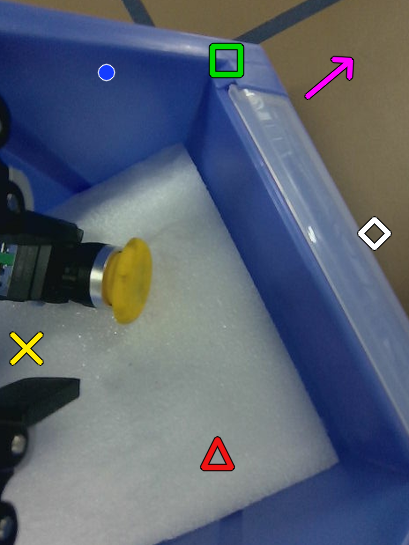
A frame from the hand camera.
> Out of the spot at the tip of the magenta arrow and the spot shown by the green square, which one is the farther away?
The spot at the tip of the magenta arrow.
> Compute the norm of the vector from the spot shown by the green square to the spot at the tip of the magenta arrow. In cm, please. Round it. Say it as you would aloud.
Nine centimetres.
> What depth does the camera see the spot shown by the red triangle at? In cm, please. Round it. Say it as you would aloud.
Nineteen centimetres.
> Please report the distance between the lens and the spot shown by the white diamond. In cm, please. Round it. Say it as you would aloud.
Twenty-two centimetres.
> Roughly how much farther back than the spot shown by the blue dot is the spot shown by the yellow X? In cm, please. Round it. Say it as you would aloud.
Four centimetres.
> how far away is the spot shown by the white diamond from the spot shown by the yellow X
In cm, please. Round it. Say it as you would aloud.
Nineteen centimetres.
